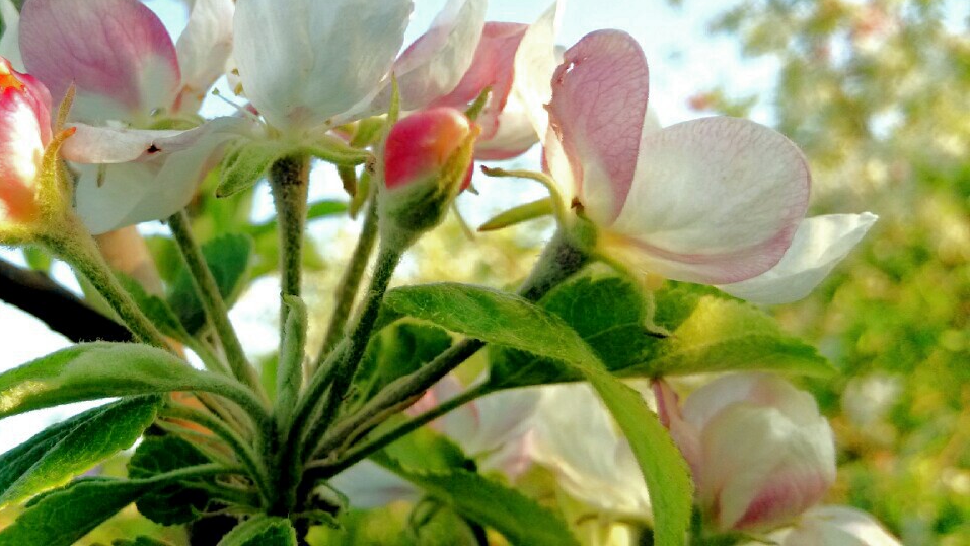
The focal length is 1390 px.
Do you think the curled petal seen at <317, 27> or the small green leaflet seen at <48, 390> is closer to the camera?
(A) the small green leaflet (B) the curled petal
(A)
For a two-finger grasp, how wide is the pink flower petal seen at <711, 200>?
0.017m
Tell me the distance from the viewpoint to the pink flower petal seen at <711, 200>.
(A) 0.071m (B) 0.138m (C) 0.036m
(B)
